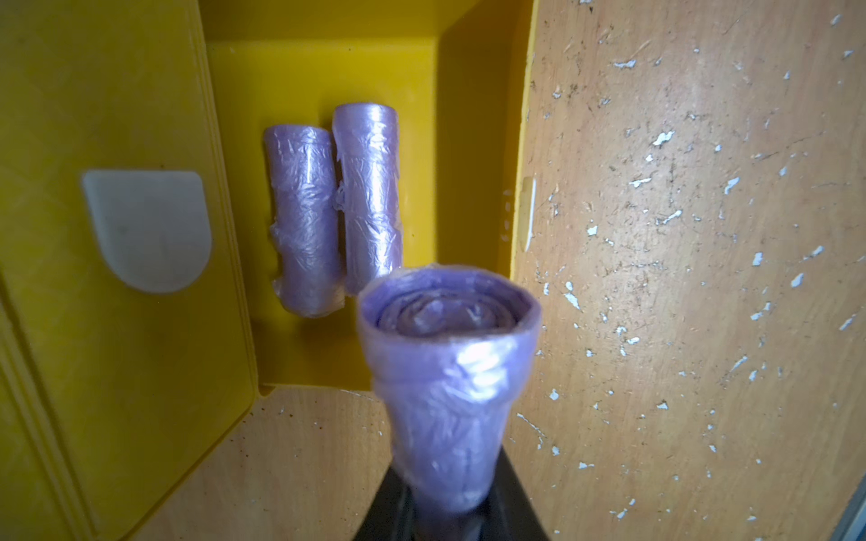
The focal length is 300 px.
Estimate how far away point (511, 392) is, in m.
0.064
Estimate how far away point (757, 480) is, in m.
0.238
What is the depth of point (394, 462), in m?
0.070
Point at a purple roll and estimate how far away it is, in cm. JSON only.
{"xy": [308, 288], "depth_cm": 18.1}
